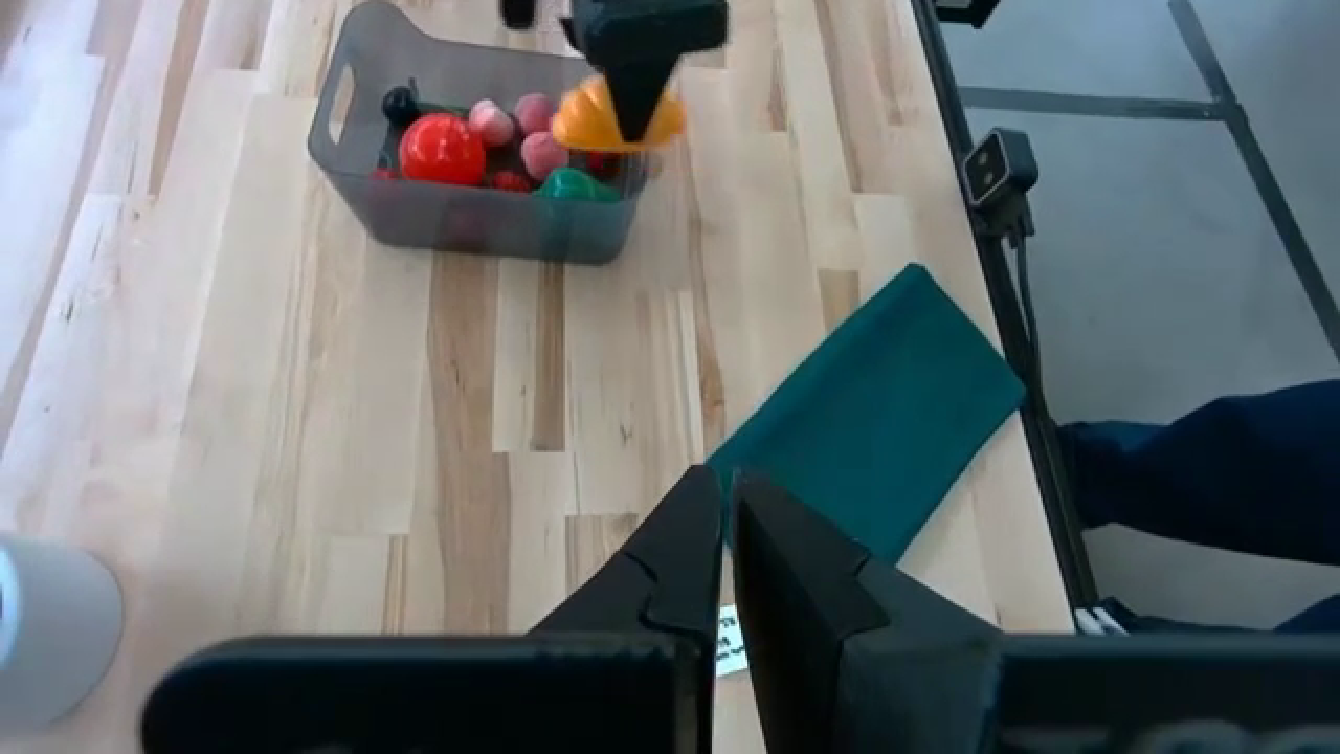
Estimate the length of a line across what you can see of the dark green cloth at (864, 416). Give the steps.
True span ≈ 12.2 cm
Edge pixels: (807, 361), (944, 493)
Span in the image = sqrt((944 - 807)^2 + (493 - 361)^2) = 190 px
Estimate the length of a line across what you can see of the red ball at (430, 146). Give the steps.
True span ≈ 5.3 cm
Edge pixels: (400, 144), (484, 152)
Span in the image = sqrt((484 - 400)^2 + (152 - 144)^2) = 84 px
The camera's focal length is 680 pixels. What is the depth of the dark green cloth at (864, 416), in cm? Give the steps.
Distance from the camera = focal length * true span / span in the image = 680 * 12.2 / 190 = 43.7 cm
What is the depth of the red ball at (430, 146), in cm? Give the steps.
Distance from the camera = focal length * true span / span in the image = 680 * 5.3 / 84 = 42.9 cm
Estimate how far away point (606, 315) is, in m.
0.458
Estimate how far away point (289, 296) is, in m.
0.431
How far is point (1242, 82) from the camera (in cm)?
203.3
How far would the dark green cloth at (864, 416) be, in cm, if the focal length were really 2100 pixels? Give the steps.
Distance from the camera = focal length * true span / span in the image = 2100 * 12.2 / 190 = 134.8 cm
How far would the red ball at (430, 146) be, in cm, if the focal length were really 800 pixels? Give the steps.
Distance from the camera = focal length * true span / span in the image = 800 * 5.3 / 84 = 50.5 cm
